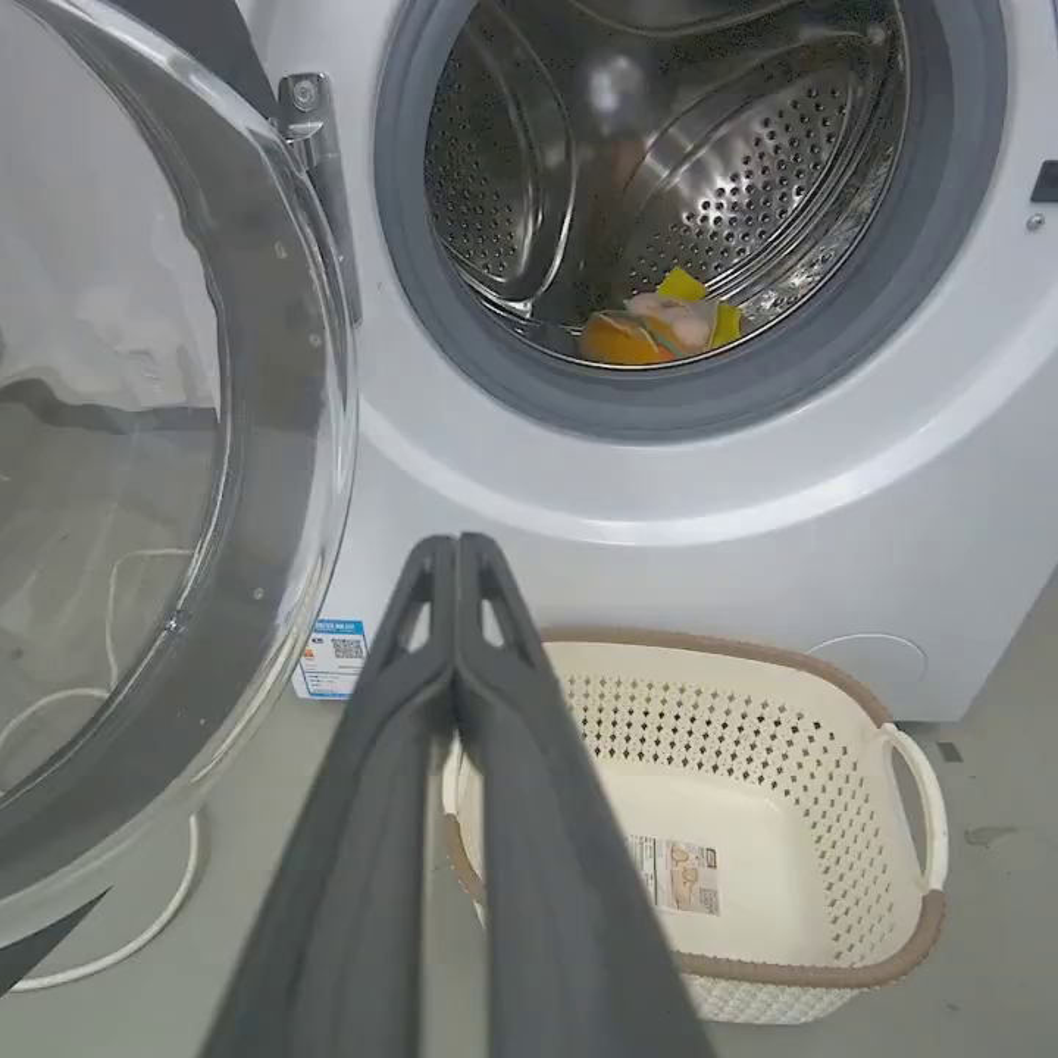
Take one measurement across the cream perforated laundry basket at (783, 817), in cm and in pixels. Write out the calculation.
True size ≈ 25.2 cm
Edges: (709, 641), (857, 992)
Size in the image = √((857 − 709)² + (992 − 641)²) = 381 px
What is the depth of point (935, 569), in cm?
52.9
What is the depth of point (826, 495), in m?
0.508
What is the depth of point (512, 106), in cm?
71.8
